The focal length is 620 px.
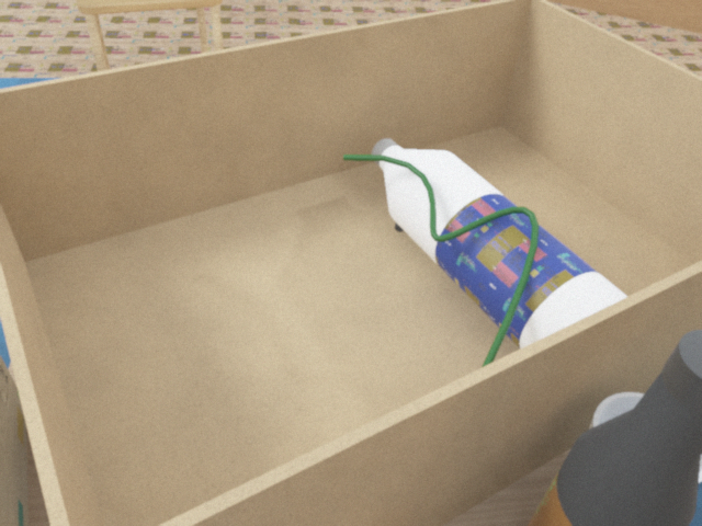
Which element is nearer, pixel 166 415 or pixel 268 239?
pixel 166 415

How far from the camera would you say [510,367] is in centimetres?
30.9

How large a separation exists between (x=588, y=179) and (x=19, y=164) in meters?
0.591

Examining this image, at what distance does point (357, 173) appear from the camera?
71.7 cm

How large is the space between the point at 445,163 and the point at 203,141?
235 mm

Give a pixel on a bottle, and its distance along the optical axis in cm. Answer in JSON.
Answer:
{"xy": [491, 247], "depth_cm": 50.9}

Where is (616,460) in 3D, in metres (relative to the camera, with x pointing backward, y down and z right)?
(-0.279, 0.090, 0.120)

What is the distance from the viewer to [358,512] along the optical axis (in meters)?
0.324

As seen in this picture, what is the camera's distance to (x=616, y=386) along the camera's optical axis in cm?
43.0

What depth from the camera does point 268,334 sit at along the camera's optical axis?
1.743 ft

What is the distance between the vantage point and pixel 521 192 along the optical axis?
0.709 meters

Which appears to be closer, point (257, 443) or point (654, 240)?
point (257, 443)

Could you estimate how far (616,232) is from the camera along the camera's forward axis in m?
0.663

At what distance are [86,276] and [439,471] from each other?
0.383 meters

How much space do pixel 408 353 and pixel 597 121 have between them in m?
0.359

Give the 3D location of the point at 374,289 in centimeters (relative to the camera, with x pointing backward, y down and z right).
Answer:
(-57.9, 2.5, 2.2)

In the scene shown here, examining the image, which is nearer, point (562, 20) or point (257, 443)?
point (257, 443)

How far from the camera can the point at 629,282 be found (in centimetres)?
60.7
